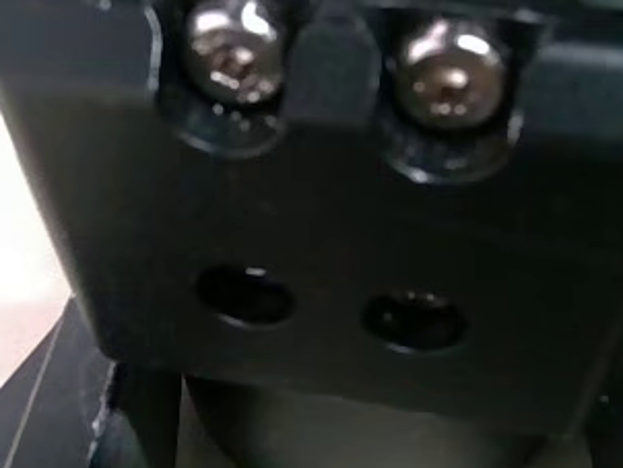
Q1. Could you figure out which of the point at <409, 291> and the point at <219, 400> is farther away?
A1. the point at <219, 400>

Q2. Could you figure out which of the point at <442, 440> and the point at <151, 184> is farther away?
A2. the point at <442, 440>

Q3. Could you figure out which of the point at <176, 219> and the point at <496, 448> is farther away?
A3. the point at <496, 448>

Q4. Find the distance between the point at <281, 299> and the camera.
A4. around 5.3 centimetres

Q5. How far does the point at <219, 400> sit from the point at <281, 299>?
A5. around 2.5 centimetres

